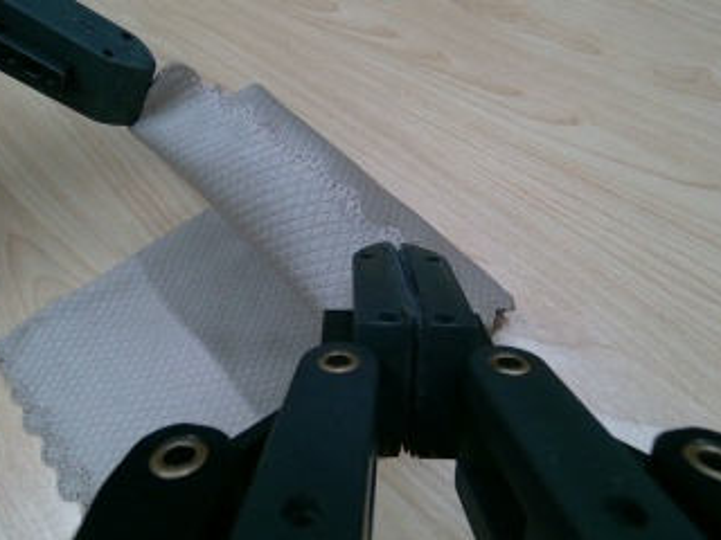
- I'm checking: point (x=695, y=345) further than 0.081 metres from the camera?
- Yes
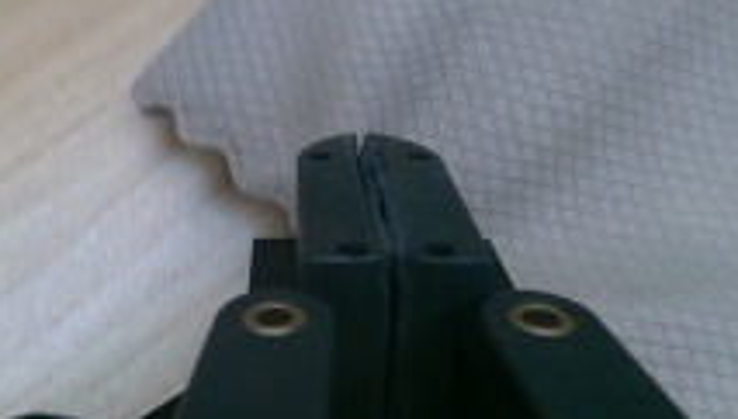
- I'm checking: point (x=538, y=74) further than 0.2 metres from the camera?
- No
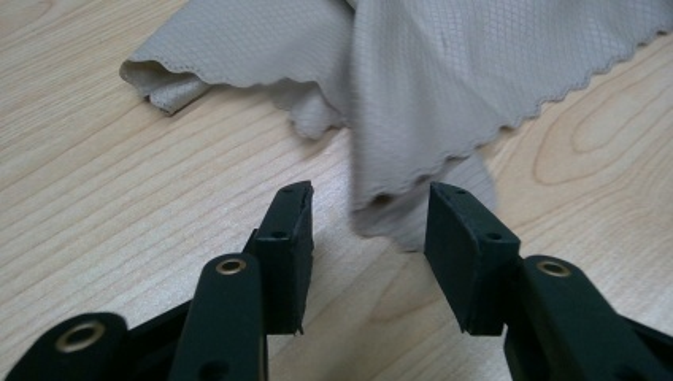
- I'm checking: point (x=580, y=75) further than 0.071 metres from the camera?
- Yes
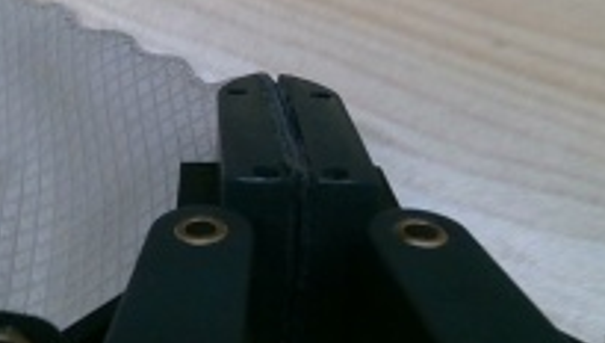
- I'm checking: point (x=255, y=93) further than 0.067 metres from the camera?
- Yes
